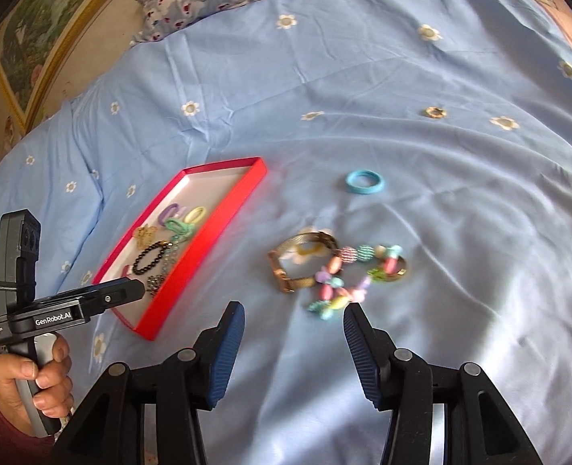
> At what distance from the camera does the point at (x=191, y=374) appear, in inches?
It's roughly 2.7 inches from the lens.
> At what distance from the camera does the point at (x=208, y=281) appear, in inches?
It's roughly 9.5 inches from the lens.
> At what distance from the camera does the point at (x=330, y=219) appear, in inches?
It's roughly 9.3 inches from the lens.
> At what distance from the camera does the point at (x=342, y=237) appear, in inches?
It's roughly 8.4 inches from the lens.
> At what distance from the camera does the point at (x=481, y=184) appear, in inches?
It's roughly 6.9 inches from the lens.
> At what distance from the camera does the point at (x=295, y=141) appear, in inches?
It's roughly 13.9 inches from the lens.
